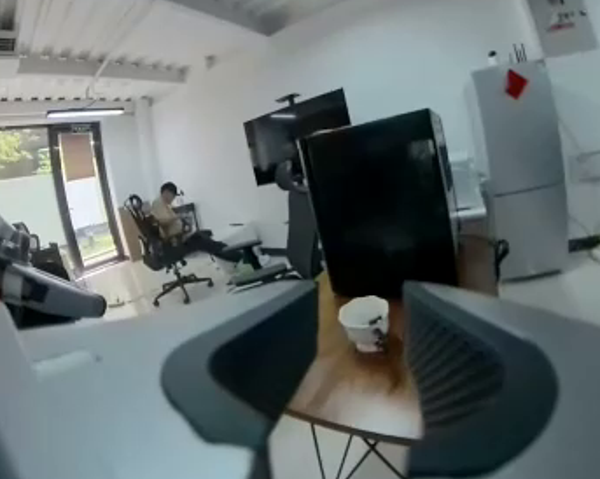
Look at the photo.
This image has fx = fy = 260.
Query: What's the depth of the spot at [518, 235] in this frame (m)?
Result: 1.40
Query: For the spot at [272, 158] and the spot at [404, 182], how much farther from the camera is the first (m)?
Result: 1.93
Query: i need the depth for the spot at [221, 13]
In m, please.
Result: 1.97
Query: How far away does the spot at [303, 257] sit from the point where this was shot (m)?
Result: 1.45
Query: How far away from the viewer does the spot at [590, 221] sit (m)?
Result: 1.27
Query: Find the real distance, not the image one, between the spot at [555, 284] and the spot at [303, 257]. In m, please.
Result: 1.66
Query: Under 0.8 m from the camera, the spot at [555, 284]?
Result: no
